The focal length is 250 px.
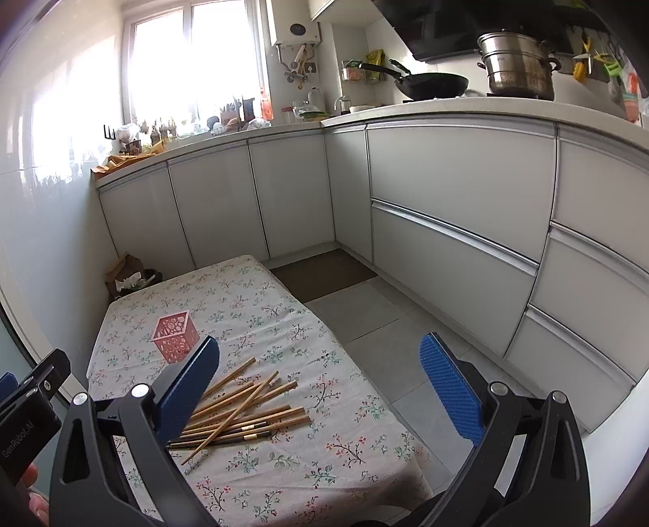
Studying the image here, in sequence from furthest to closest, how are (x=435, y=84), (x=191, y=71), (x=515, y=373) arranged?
(x=191, y=71), (x=435, y=84), (x=515, y=373)

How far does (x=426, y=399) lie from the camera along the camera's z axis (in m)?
0.610

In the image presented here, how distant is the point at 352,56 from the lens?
1205mm

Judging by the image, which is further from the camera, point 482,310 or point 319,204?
point 319,204

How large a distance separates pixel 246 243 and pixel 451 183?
3.260ft

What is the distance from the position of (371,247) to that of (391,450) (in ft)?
3.117

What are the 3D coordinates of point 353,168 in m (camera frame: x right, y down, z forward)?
(0.150, -0.445, 1.048)

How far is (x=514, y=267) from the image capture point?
0.489 metres

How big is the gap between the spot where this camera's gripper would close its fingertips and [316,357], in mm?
330

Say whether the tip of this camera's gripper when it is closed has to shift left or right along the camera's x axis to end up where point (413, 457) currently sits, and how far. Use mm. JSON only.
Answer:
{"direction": "right", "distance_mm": 121}

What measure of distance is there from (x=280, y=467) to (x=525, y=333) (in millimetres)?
649

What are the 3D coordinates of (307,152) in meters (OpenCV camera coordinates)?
(-0.065, -0.597, 1.185)

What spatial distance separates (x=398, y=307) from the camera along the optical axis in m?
1.004

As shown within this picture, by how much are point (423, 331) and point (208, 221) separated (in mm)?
1070

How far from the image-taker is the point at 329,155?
1.200m

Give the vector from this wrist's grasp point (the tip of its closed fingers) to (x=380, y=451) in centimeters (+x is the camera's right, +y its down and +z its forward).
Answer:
(7.9, 20.6, 13.1)

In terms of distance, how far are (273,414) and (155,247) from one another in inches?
42.39

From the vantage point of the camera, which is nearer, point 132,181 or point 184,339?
point 184,339

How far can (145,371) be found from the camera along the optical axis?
0.415 m

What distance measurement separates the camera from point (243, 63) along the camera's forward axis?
51.62 inches

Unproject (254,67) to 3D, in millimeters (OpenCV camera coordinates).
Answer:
(-486, -1491, 1356)

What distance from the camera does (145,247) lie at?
1.015 meters

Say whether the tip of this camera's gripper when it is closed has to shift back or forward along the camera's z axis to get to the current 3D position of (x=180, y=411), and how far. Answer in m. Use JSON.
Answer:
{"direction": "back", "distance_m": 0.061}

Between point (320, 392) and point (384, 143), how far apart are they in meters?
0.814

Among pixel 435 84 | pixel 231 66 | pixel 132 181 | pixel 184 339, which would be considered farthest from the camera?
pixel 231 66

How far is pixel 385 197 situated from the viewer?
0.916m

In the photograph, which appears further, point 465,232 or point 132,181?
point 132,181
